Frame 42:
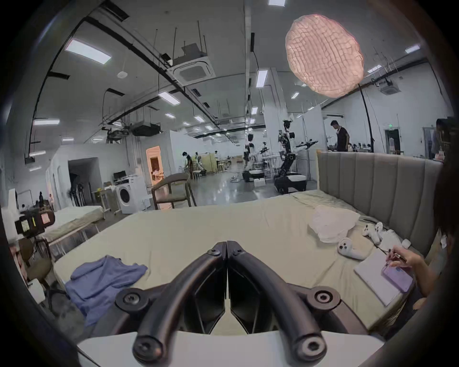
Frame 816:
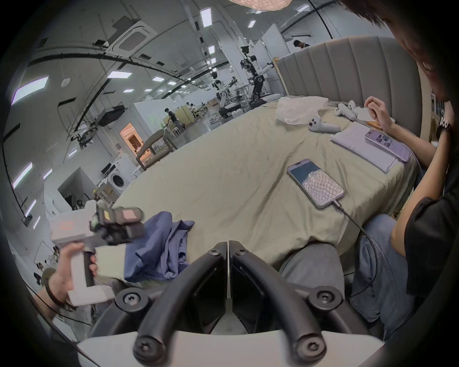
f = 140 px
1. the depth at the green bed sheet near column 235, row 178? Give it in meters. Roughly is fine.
Around 0.4m.
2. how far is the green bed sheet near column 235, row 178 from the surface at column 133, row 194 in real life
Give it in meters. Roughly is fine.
Around 0.9m.
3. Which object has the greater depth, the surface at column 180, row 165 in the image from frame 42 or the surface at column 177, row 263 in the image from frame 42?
The surface at column 180, row 165 in the image from frame 42.
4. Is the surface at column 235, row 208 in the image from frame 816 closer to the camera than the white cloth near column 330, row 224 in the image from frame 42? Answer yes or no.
Yes.
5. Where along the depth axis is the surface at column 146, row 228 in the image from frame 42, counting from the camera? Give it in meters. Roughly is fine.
Around 0.9m.
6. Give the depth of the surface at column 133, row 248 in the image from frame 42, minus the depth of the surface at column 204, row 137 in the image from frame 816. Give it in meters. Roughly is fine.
-0.5m.
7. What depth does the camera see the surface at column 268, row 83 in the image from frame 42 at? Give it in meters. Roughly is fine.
Around 5.3m.
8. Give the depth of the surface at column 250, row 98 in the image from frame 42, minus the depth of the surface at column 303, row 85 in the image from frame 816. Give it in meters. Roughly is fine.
6.0m.
